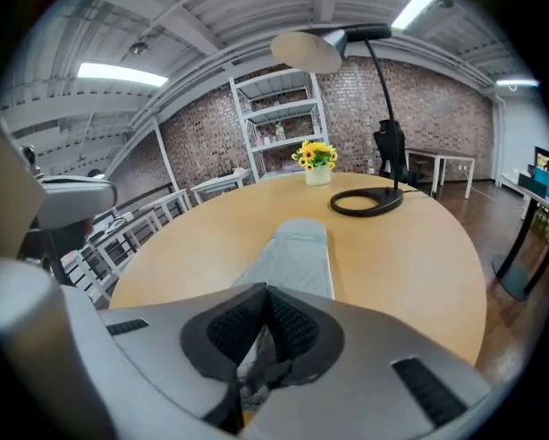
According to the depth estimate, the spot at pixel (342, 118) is 176 centimeters from the camera.
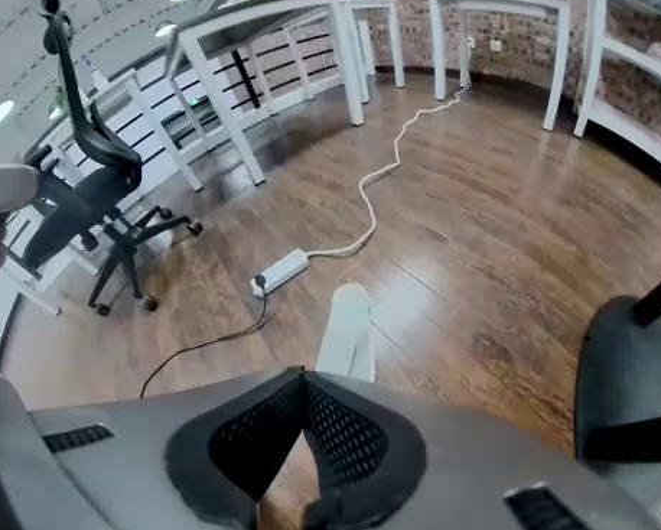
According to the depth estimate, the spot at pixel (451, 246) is 59 centimeters from the camera.
